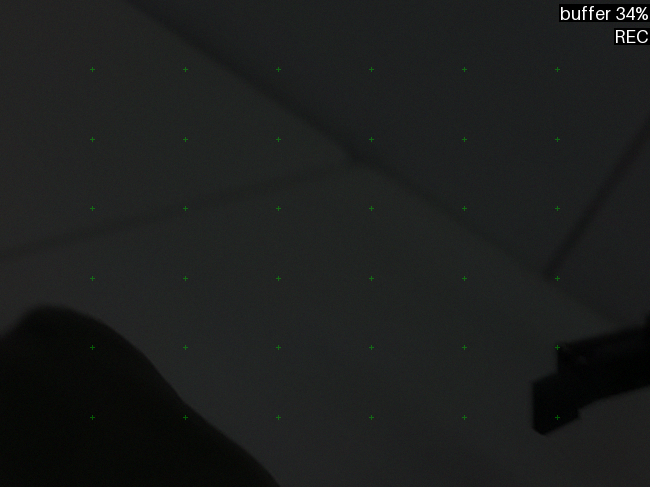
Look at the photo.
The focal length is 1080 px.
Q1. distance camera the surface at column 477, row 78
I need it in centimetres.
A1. 89.5

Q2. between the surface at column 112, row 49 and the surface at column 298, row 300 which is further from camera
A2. surface at column 112, row 49

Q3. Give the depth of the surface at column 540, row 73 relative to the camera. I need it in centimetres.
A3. 87.2

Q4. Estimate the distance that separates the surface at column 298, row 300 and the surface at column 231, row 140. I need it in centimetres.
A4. 21.8

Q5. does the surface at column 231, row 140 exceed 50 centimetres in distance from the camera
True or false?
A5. True.

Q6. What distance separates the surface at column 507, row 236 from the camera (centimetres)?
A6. 91.4

